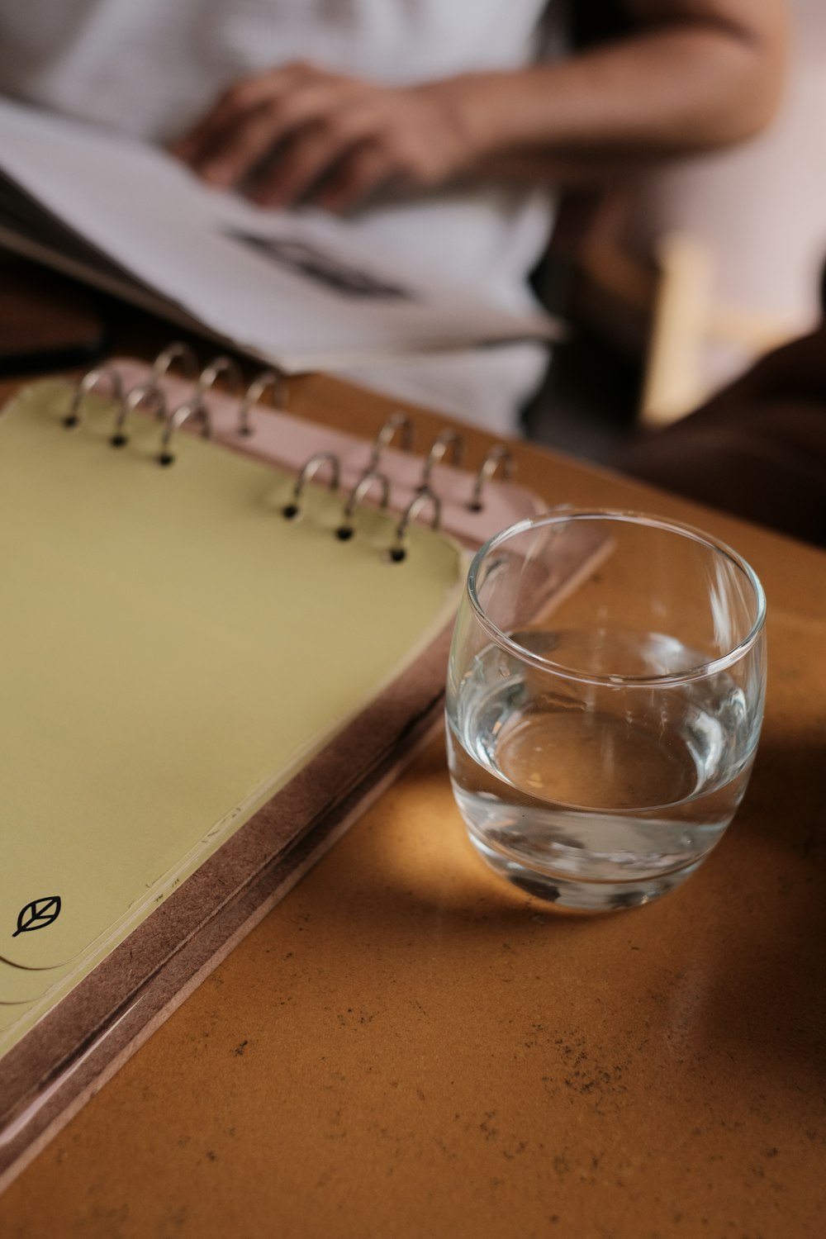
<question>How wide does the clear glass tumbler located at (603, 703) measure, in cm? Number only.</question>
<answer>7.6</answer>
<question>Report the longest visible dimension of the glass rim located at (624, 519). Use cm. Number only.</question>
<answer>7.2</answer>
<question>Which one is closer to the lens, the spiral coil loop located at (410, 518) or the glass base located at (582, 889), in this image?</question>
<answer>glass base</answer>
